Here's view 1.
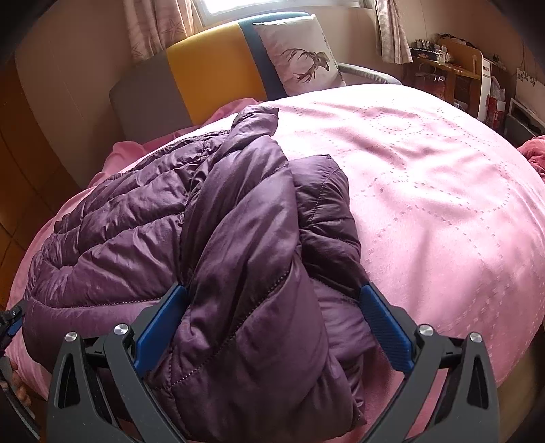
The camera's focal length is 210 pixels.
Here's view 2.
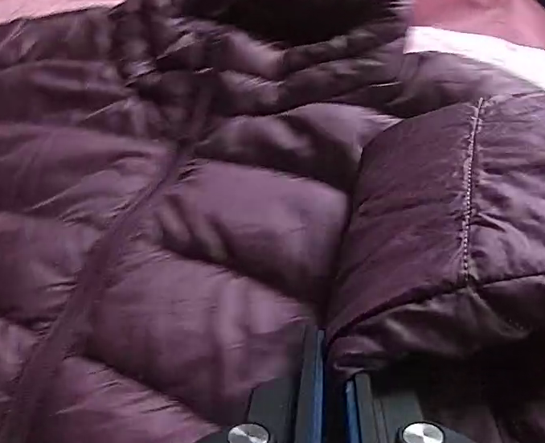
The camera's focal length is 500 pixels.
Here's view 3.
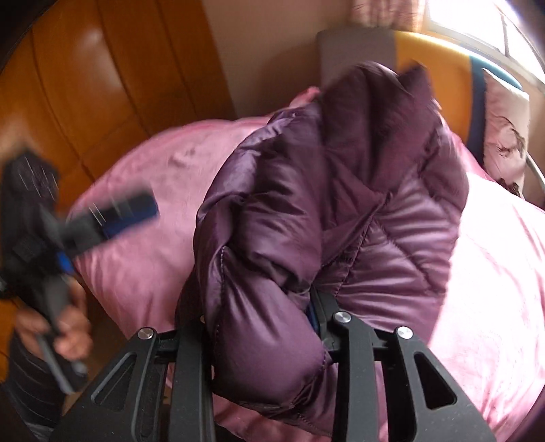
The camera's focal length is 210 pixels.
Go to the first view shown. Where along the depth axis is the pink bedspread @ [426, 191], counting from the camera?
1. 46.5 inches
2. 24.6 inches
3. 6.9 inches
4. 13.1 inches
3
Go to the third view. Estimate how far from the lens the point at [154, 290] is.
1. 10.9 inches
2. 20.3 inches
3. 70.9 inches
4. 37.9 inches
1
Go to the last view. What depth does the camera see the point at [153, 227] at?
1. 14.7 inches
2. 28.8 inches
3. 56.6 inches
1
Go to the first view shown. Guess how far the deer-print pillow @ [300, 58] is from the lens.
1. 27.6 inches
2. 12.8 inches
1
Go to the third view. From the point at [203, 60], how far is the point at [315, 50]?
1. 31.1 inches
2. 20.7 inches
1
